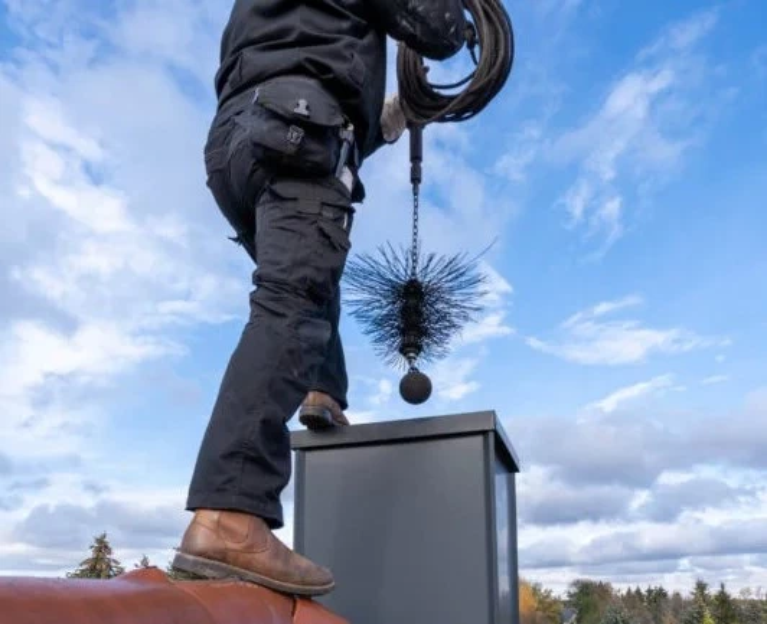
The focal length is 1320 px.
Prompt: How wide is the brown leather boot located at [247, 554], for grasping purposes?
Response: 0.12 m.

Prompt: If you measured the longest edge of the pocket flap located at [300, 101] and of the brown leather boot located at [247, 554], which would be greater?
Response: The brown leather boot.

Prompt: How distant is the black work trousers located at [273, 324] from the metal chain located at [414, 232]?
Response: 1.09 m.

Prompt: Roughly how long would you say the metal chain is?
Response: 0.25 m.

